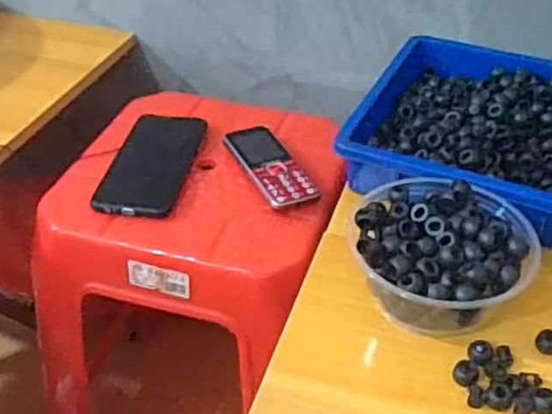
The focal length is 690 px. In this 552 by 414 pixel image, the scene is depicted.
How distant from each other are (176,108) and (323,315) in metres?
0.377

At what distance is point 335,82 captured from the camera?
2.745ft

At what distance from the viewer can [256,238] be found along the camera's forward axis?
25.06 inches

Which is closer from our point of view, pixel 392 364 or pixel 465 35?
pixel 392 364

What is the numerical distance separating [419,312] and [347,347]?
0.058 m

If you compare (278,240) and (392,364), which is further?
(278,240)

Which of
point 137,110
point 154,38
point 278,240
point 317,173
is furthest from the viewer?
point 154,38

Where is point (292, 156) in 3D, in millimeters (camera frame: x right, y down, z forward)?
(18, -52, 710)

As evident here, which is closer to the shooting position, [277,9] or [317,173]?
[317,173]

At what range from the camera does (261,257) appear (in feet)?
2.044

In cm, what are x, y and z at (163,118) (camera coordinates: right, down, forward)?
(-12.7, -10.0, 77.6)

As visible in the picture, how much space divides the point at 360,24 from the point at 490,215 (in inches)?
14.13

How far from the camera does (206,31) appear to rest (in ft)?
2.843

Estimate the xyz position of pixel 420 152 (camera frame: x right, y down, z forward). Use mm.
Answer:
(129, -49, 609)

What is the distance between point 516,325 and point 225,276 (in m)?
0.250

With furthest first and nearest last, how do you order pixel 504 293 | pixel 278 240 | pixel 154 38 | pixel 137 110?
pixel 154 38 > pixel 137 110 > pixel 278 240 > pixel 504 293

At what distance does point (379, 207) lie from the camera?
1.732ft

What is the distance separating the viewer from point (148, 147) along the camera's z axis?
72.6 centimetres

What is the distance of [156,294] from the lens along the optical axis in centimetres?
66.6

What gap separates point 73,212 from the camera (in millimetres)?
650

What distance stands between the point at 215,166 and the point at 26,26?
0.399 metres

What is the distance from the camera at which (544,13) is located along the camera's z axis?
0.712 meters

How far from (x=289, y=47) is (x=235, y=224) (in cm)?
28.6
